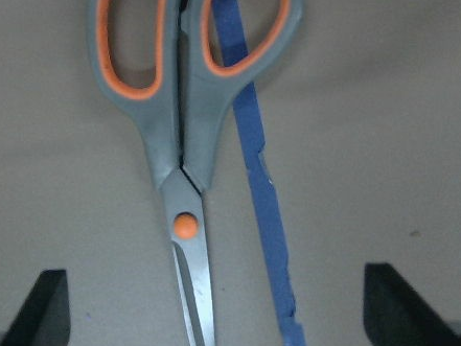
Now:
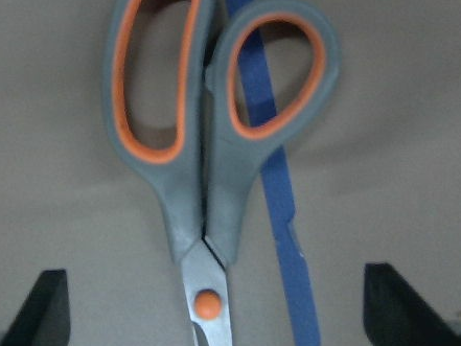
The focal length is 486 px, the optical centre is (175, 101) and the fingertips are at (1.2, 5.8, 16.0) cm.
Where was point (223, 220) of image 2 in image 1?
[199, 151]
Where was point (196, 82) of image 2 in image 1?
[172, 25]
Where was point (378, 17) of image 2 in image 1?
out of view
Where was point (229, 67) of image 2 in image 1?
[202, 11]
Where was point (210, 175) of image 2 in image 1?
[186, 110]
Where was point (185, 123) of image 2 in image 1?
[163, 63]
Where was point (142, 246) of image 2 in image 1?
[127, 176]
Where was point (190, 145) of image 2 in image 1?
[168, 84]
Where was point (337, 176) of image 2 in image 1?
[304, 111]
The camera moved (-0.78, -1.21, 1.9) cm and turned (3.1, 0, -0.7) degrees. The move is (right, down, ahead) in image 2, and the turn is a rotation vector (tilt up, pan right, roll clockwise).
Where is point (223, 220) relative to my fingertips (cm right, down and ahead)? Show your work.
Match in image 1: (199, 151)
Lens distortion: small
Without the rotation = (199, 151) rotated by (-3.1, 0, 0.7) degrees = (198, 178)
Shift in y = 178 - 220 = -42 px
Pixels from centre = 178 - 101 = 77 px
Depth = (focal length × move down - pixels from centre × move ahead) / shift = (486 × (-1.21) - 77 × 1.9) / (-42) = (-588.06 - 146.3) / (-42) = -734.36 / (-42) = 17.5 cm
Right of the camera = (x - centre x) × depth / focal length = (223 - 175) × 17.5 / 486 = 1.7 cm
Down from the camera = (y - centre y) × depth / focal length = (220 - 101) × 17.5 / 486 = 4.3 cm
From the fingertips = (right, down, depth) - fingertips = (1.7, 4.3, 17.5) - (1.2, 5.8, 16.0) = (0.5, -1.5, 1.5) cm
Would closing now pinch that exact spot? no
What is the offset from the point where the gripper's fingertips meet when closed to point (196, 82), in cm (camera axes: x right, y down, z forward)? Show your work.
Match in image 1: (172, 25)
Lens distortion: small
Without the rotation = (172, 25) rotated by (-3.1, 0, 0.7) degrees = (173, 52)
Shift in y = 52 - 82 = -30 px
Pixels from centre = 52 - 101 = -49 px
Depth = (focal length × move down - pixels from centre × move ahead) / shift = (486 × (-1.21) - (-49) × 1.9) / (-30) = (-588.06 - (-93.1)) / (-30) = -494.96 / (-30) = 16.5 cm
Right of the camera = (x - centre x) × depth / focal length = (196 - 175) × 16.5 / 486 = 0.7 cm
Down from the camera = (y - centre y) × depth / focal length = (82 - 101) × 16.5 / 486 = -0.6 cm
From the fingertips = (right, down, depth) - fingertips = (0.7, -0.6, 16.5) - (1.2, 5.8, 16.0) = (-0.5, -6.4, 0.5) cm
Would closing now pinch that exact spot? no
